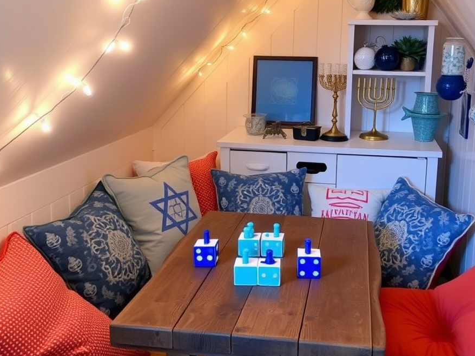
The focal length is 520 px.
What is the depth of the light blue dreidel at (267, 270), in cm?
154.5
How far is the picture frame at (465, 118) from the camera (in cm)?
244.1
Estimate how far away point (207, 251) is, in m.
1.67
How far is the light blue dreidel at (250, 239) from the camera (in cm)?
163.4
